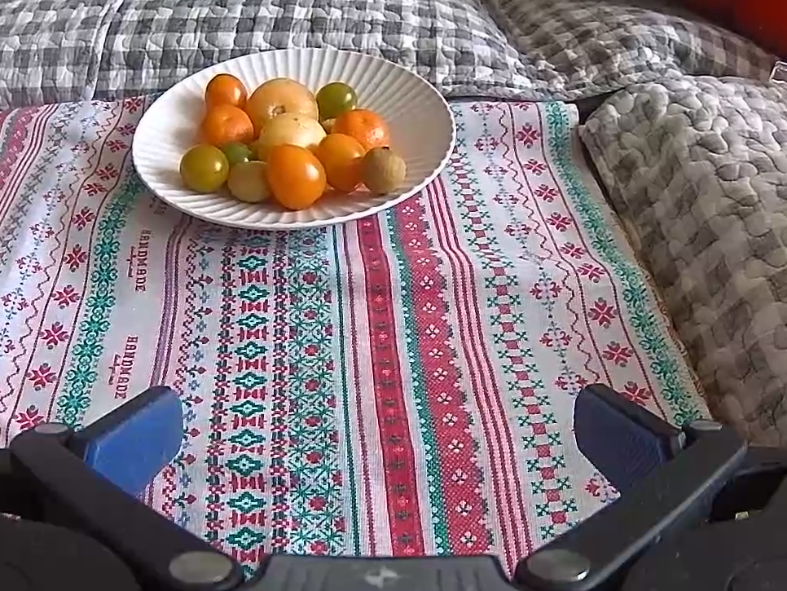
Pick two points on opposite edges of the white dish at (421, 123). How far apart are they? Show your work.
Physical span ≈ 20.9 cm
Opposite edges: (134, 139), (453, 139)
Span in pixels = 453 − 134 = 319 px
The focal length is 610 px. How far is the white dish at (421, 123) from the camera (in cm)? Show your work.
Depth = focal length × physical span / span in pixels = 610 × 20.9 / 319 = 40.0 cm
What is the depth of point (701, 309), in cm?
32.2
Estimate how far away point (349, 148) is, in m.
0.352
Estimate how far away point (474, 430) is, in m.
0.269
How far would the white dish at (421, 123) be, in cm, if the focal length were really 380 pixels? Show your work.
Depth = focal length × physical span / span in pixels = 380 × 20.9 / 319 = 24.9 cm
